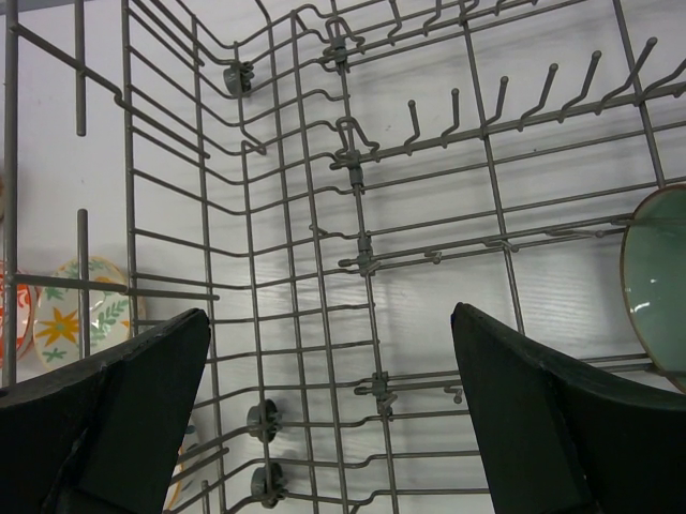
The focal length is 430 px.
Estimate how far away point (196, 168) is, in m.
0.443
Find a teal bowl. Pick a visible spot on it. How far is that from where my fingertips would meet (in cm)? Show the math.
Where the fingertips would meet: at (330, 314), depth ~ 14.9 cm
Teal bowl: at (659, 284), depth ~ 29.4 cm
Ahead = object depth - fingertip depth = 29.4 - 14.9 = 14.5 cm
Right of the fingertips ~ 22.6 cm
Down from the fingertips ~ -0.2 cm
Total distance = sqrt(ahead**2 + right**2 + down**2) = sqrt(14.5**2 + 22.6**2 + (-0.2)**2) = 26.9 cm
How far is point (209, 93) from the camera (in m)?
0.453
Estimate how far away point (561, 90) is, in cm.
34.5
